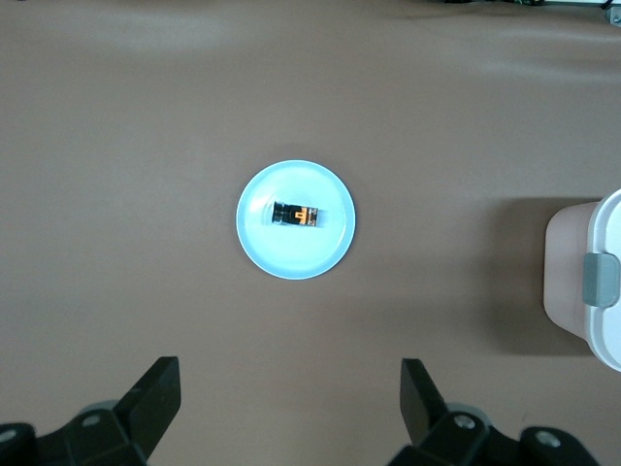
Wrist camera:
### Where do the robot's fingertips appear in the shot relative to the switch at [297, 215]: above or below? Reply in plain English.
The robot's fingertips appear below the switch at [297, 215] in the shot.

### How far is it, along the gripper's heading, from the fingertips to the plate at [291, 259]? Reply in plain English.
The forward distance from the fingertips along the gripper's pointing direction to the plate at [291, 259] is 17.3 in.

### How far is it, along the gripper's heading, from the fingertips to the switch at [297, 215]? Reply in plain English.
The forward distance from the fingertips along the gripper's pointing direction to the switch at [297, 215] is 16.3 in.

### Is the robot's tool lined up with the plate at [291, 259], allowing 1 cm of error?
No.

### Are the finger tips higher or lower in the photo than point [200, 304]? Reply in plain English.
The finger tips are lower in the photo.

